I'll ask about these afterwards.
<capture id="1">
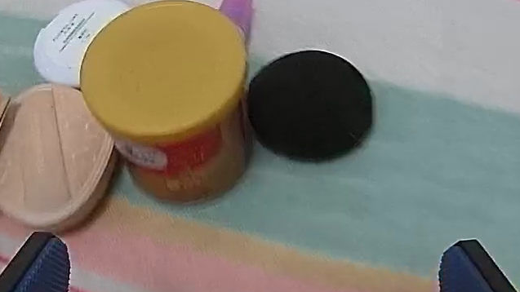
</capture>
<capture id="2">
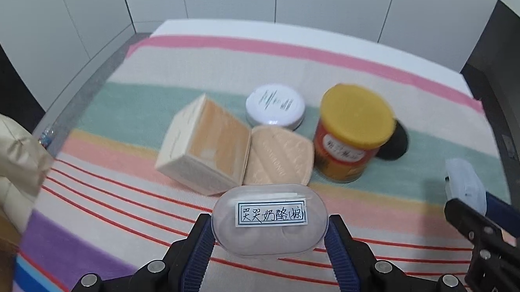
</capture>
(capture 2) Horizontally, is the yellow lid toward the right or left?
right

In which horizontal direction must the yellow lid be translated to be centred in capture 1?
right

